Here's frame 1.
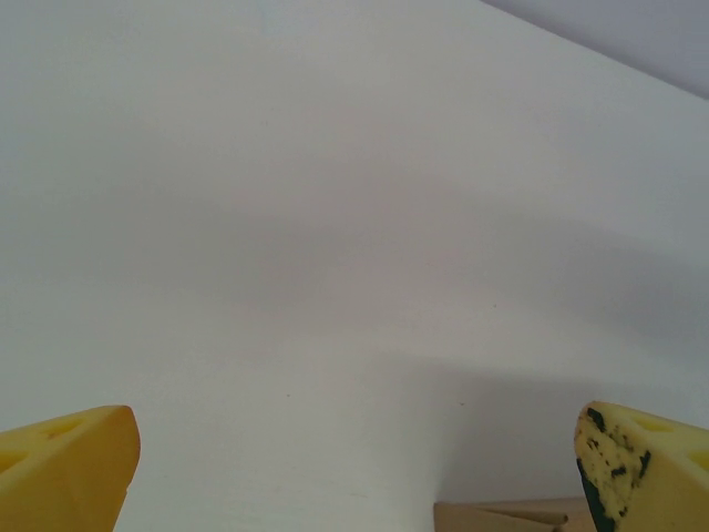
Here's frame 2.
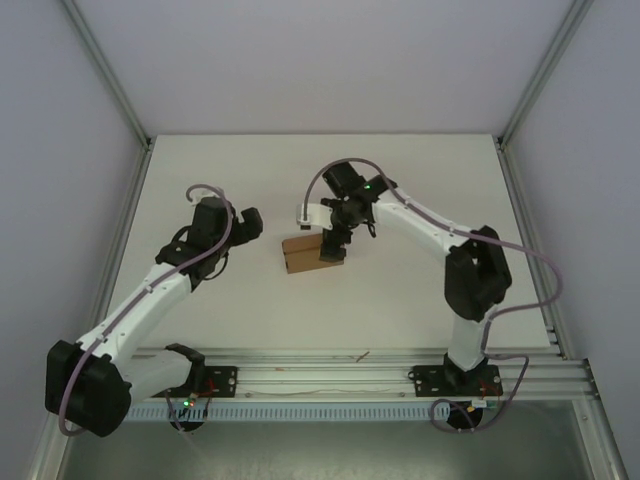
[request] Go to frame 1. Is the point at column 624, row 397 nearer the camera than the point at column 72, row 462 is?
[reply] No
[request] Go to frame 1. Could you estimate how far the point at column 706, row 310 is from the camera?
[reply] 36.8 cm
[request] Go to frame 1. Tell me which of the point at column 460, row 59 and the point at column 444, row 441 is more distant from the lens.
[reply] The point at column 460, row 59
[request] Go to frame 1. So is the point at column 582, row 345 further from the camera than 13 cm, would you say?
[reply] Yes
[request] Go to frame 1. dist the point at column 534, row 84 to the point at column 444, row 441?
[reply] 33.4 cm
